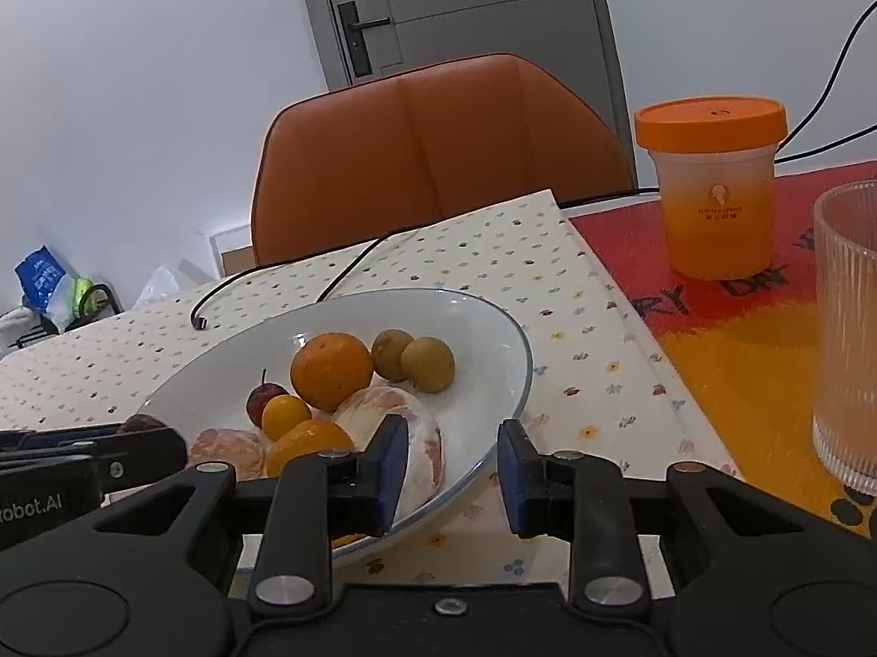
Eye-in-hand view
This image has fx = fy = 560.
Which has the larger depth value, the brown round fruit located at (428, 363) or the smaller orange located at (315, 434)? The brown round fruit.
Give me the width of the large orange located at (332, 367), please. About 4.3 centimeters.
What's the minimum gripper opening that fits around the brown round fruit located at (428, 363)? About 2.6 centimeters.
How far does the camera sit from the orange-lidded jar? About 29.1 centimeters.
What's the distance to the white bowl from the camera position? About 29.5 centimeters.
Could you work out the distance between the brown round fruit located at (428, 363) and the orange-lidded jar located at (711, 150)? About 19.9 centimeters.
